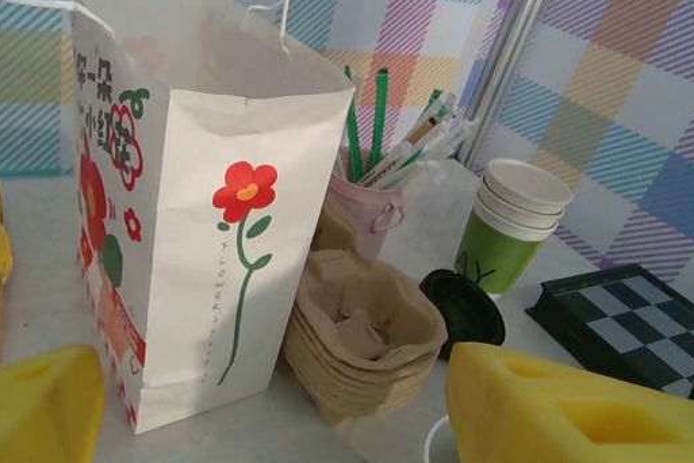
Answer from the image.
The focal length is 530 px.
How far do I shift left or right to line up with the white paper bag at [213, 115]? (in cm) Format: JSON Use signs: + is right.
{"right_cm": -2.8}

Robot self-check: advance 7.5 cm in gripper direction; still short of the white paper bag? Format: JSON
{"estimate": true}

